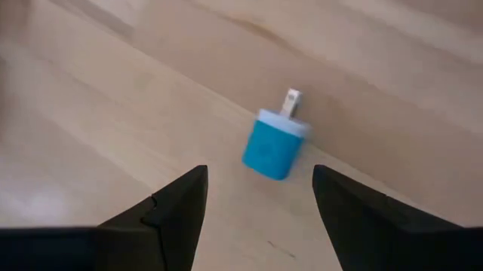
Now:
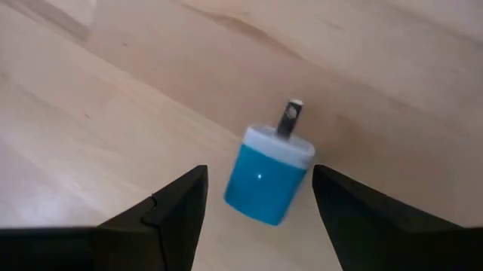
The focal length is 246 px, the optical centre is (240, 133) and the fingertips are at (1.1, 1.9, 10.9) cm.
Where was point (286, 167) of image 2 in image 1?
[288, 136]
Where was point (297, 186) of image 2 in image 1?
[297, 150]
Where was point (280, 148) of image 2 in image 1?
[284, 122]
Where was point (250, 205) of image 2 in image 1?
[261, 165]
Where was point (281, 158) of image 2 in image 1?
[285, 129]
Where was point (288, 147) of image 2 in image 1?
[290, 122]
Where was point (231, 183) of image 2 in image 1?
[247, 150]
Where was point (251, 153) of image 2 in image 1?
[263, 126]
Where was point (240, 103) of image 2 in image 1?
[255, 90]
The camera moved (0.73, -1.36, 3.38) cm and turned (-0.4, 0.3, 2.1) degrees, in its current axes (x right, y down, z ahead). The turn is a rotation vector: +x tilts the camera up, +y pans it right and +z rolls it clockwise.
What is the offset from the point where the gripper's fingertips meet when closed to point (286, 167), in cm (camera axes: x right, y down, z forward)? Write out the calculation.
In image 1: (288, 136)
Lens distortion: small
Without the rotation = (288, 136) rotated by (0.4, -0.3, -2.1) degrees = (287, 133)
Disparity in y = 133 - 167 = -34 px
Pixels from centre = 133 - 133 = 0 px
Depth = (focal length × move down - pixels from centre × move ahead) / disparity = (246 × (-1.36) - 0 × 3.38) / (-34) = (-334.56 - 0) / (-34) = -334.56 / (-34) = 9.8 cm
Right of the camera = (x - centre x) × depth / focal length = (286 - 240) × 9.8 / 246 = 1.8 cm
Down from the camera = (y - centre y) × depth / focal length = (167 - 133) × 9.8 / 246 = 1.4 cm
From the fingertips = (right, down, depth) - fingertips = (1.8, 1.4, 9.8) - (1.1, 1.9, 10.9) = (0.7, -0.5, -1.1) cm
If I closed now, would that point be between the fingertips? yes
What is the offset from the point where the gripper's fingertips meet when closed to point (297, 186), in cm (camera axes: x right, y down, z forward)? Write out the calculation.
In image 1: (297, 150)
Lens distortion: small
Without the rotation = (297, 150) rotated by (0.4, -0.3, -2.1) degrees = (296, 146)
Disparity in y = 146 - 186 = -40 px
Pixels from centre = 146 - 133 = 13 px
Depth = (focal length × move down - pixels from centre × move ahead) / disparity = (246 × (-1.36) - 13 × 3.38) / (-40) = (-334.56 - 43.94) / (-40) = -378.5 / (-40) = 9.5 cm
Right of the camera = (x - centre x) × depth / focal length = (297 - 240) × 9.5 / 246 = 2.2 cm
Down from the camera = (y - centre y) × depth / focal length = (186 - 133) × 9.5 / 246 = 2.0 cm
From the fingertips = (right, down, depth) - fingertips = (2.2, 2.0, 9.5) - (1.1, 1.9, 10.9) = (1.1, 0.1, -1.4) cm
If I closed now, would that point be between the fingertips? yes
